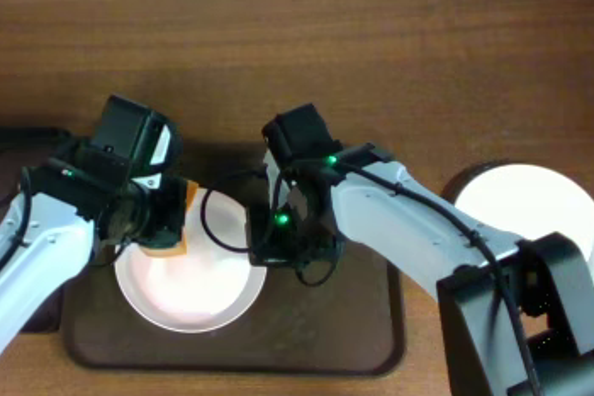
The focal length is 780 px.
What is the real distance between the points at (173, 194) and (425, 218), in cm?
27.7
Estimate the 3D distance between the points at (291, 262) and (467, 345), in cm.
36.1
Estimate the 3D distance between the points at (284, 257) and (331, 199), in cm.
18.1
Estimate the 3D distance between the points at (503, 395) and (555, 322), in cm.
8.5
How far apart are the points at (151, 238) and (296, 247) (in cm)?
15.6
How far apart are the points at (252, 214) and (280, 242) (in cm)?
4.3
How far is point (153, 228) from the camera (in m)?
0.776
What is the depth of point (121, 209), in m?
0.623
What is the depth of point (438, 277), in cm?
53.7
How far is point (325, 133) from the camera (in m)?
0.752
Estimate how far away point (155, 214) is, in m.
0.765
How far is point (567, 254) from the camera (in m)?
0.492
